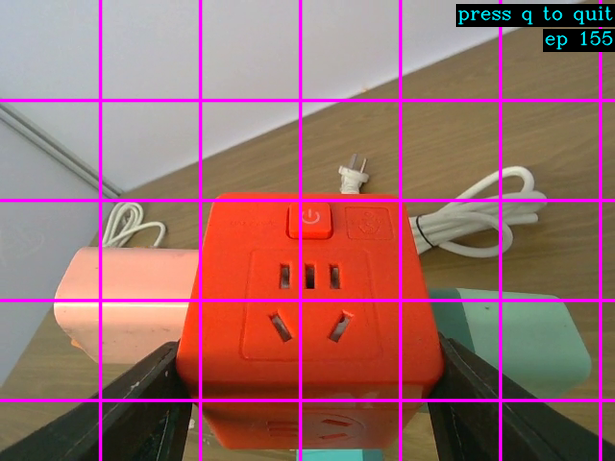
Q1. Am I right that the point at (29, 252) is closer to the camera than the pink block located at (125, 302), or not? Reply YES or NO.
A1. NO

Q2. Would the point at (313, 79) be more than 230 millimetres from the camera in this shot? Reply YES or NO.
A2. YES

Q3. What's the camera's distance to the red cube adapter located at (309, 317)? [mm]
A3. Approx. 85 millimetres

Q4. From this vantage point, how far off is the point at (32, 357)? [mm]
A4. Approx. 621 millimetres

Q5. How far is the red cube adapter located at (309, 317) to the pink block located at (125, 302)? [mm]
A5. Approx. 56 millimetres

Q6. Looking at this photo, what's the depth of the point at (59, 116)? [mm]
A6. Approx. 730 millimetres

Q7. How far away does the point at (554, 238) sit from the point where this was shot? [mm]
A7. Approx. 274 millimetres

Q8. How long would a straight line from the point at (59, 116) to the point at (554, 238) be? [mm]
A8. Approx. 843 millimetres

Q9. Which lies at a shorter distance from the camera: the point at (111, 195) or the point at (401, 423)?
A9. The point at (401, 423)

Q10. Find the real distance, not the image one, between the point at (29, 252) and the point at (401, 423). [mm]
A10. Approx. 859 millimetres

